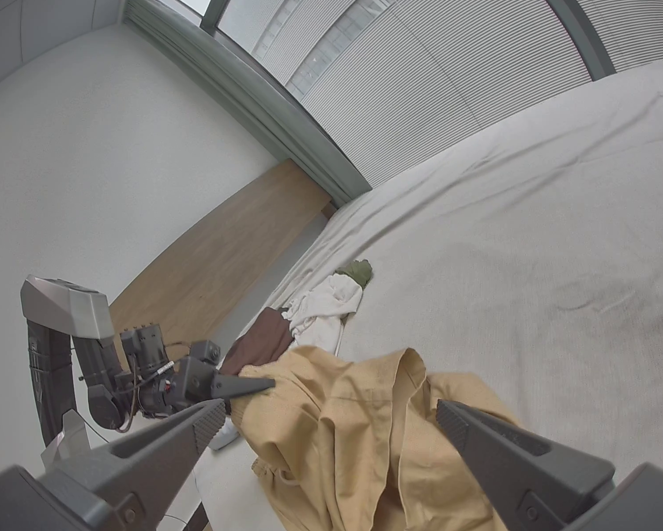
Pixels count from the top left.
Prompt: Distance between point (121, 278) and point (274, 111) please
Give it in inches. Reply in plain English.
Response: I get 44.8 inches.

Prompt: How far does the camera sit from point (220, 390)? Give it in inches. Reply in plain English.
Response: It's roughly 8.1 inches from the lens.

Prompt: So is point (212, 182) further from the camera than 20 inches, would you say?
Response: yep

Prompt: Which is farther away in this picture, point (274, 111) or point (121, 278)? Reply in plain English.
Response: Point (274, 111) is the farther one.

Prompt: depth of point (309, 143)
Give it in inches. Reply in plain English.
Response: About 48.4 inches from the camera.

